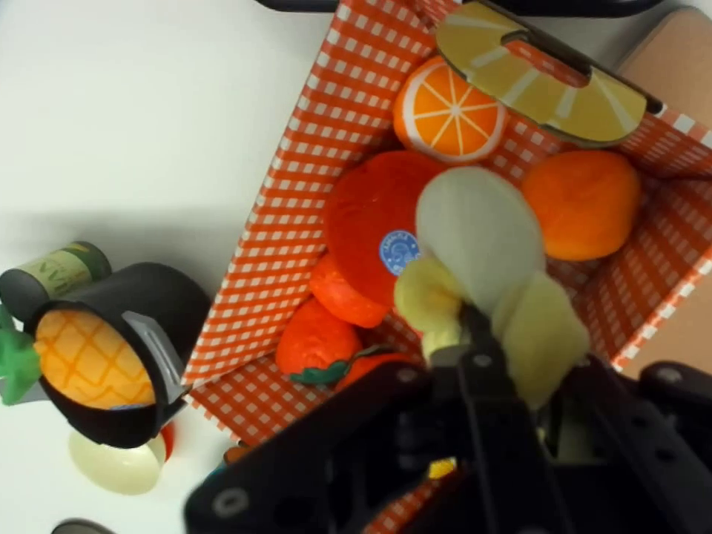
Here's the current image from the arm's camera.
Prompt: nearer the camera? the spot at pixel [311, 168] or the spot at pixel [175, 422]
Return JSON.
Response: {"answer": "spot at pixel [311, 168]"}

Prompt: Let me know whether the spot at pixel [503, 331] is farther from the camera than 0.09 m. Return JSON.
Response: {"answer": true}

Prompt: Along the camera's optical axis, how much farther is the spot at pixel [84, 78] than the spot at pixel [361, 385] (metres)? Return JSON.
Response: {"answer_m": 0.271}

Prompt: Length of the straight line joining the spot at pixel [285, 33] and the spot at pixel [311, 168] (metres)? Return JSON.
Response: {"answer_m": 0.110}

